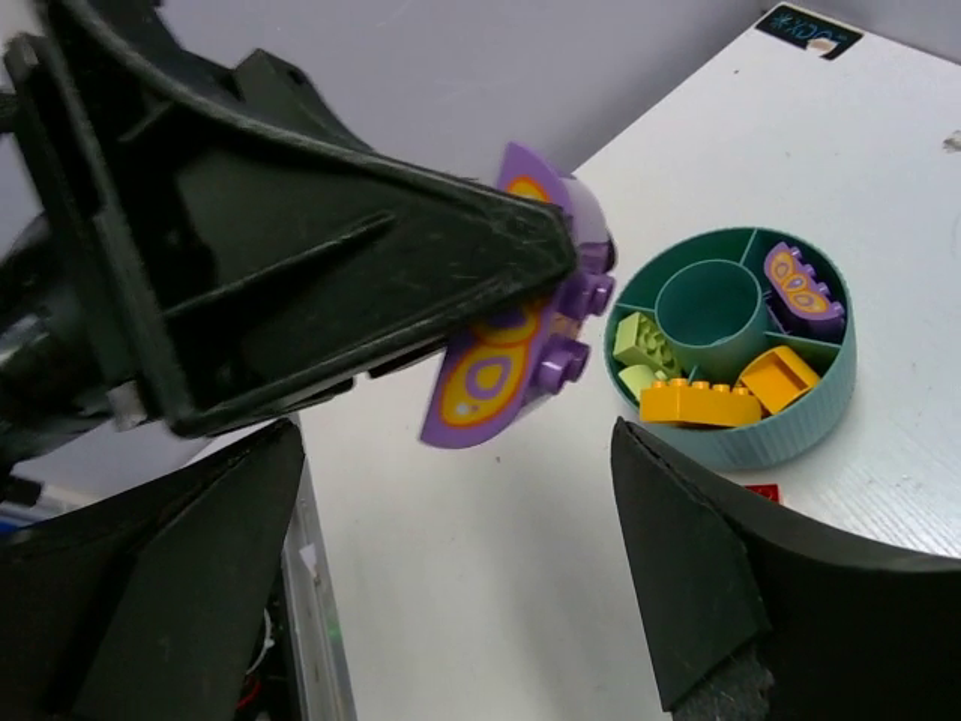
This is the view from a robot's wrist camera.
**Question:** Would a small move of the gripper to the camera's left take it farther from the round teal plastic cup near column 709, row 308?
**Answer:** yes

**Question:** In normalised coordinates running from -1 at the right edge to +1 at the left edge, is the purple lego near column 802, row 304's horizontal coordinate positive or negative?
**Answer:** negative

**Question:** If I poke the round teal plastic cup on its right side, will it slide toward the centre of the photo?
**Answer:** yes

